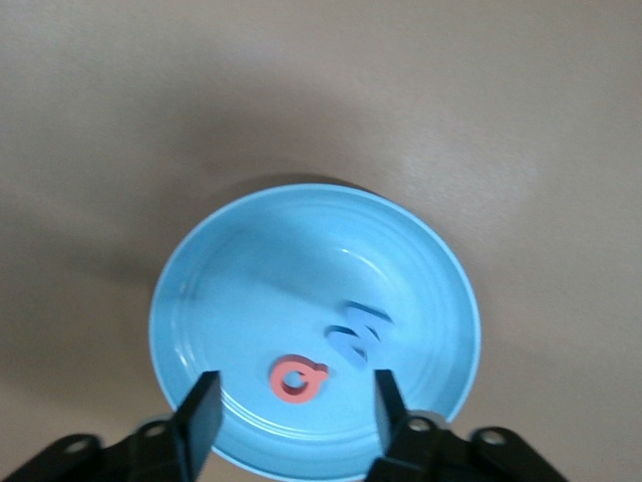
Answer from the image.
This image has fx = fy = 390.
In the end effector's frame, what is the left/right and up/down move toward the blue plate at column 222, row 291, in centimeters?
left by 5.1, then up by 2.0
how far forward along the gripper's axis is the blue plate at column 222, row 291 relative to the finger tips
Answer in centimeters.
8.1
